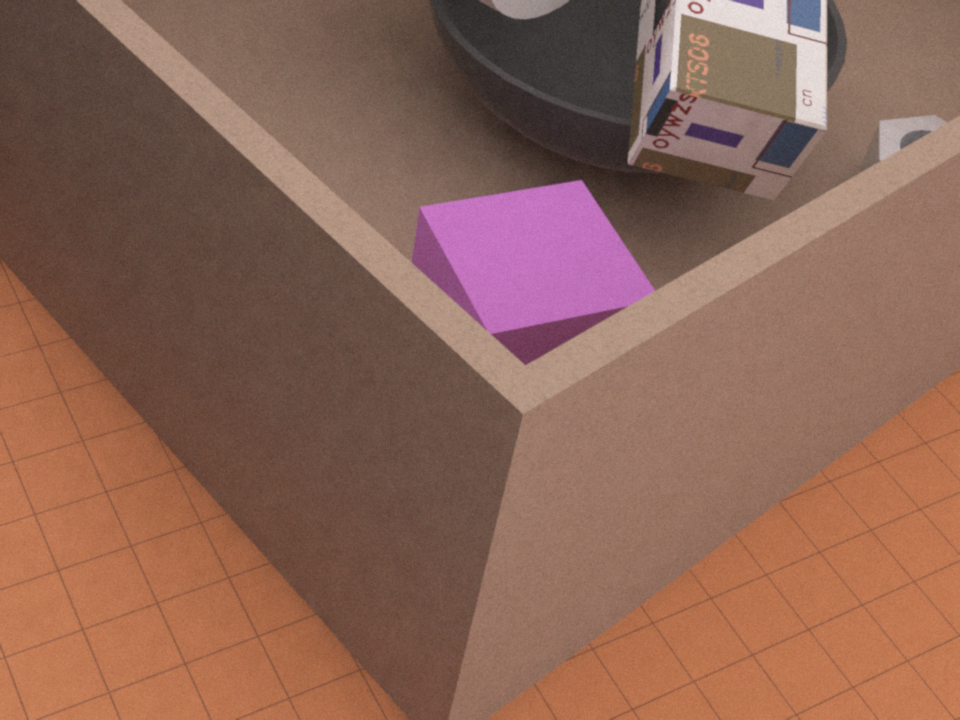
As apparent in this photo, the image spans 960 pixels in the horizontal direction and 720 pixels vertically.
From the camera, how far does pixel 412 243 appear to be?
0.442m

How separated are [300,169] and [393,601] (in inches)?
3.85

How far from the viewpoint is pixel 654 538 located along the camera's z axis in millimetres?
338

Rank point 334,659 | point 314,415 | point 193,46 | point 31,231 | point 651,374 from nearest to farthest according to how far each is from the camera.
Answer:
point 651,374 < point 314,415 < point 334,659 < point 31,231 < point 193,46

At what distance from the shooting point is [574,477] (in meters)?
0.278

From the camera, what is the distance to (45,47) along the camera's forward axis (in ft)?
1.079

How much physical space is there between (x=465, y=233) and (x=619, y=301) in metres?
0.045

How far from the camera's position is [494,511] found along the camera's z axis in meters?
0.264

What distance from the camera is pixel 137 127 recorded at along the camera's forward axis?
0.310m

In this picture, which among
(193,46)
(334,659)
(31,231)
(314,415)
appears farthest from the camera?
(193,46)

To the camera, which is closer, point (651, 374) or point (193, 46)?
point (651, 374)

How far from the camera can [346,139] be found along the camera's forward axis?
1.551ft

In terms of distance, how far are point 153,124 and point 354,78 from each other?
0.657ft

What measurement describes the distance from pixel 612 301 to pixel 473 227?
0.043 m

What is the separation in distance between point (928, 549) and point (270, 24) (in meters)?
0.288

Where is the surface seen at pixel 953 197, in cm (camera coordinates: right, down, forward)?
(10.9, -3.8, 33.0)

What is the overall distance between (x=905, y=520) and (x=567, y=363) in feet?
0.604

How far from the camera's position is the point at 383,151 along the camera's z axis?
47.1 centimetres

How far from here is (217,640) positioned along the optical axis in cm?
34.3

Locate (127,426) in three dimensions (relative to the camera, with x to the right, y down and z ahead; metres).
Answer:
(-0.094, 0.018, 0.383)

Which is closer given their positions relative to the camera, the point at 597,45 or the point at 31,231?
the point at 31,231

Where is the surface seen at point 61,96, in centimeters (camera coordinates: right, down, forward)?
(-9.8, -6.2, 33.4)

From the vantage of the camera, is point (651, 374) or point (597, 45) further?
point (597, 45)
